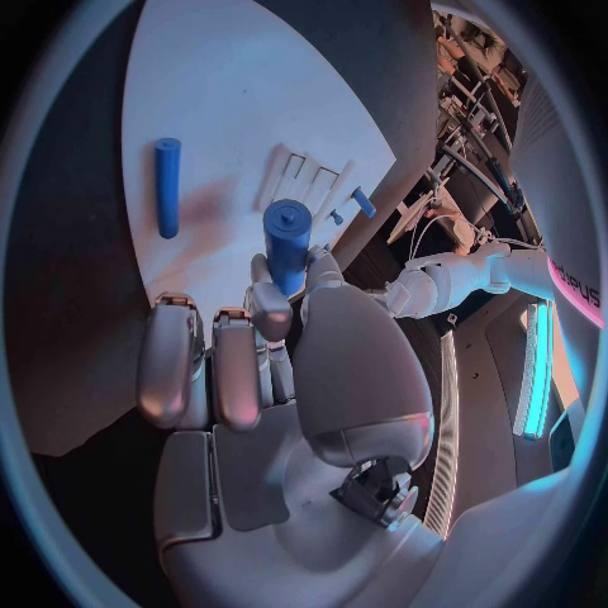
Prompt: Checking: how far is pixel (436, 376) from my camera right now? Reply in plain English.
Response: Its depth is about 179.7 centimeters.

Prompt: What is the direct line distance between pixel (234, 255) and pixel (436, 376)? Reply in plain English.
Response: Roughly 266.7 centimeters.

Prompt: Which lies at the greater depth: pixel (357, 212) or pixel (367, 227)? Reply in plain English.
Response: The farther one is pixel (367, 227).

Prompt: between pixel (234, 255) and pixel (177, 253) which is further from camera
Reply in plain English.
Response: Pixel (234, 255) is deeper.

